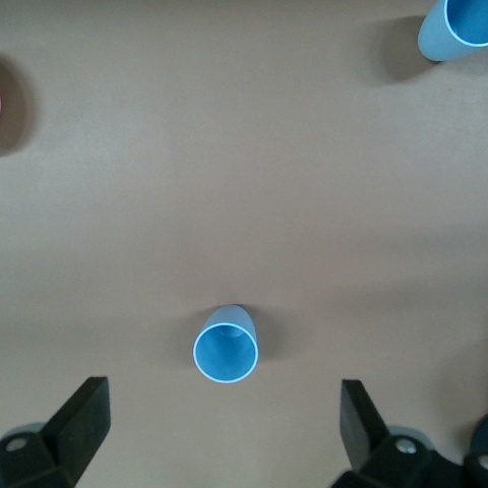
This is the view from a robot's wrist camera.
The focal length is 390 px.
how much sideways and how much vertical for the gripper to target the matte blue tapered cup at (445,38)
I need it in cm. Return JSON. Count right and down as positive.
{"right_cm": 22.2, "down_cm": -25.4}
What distance along the pointing axis separates the jaws from the matte blue tapered cup at (445,38), in cm? Return JSON.
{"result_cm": 29.1}
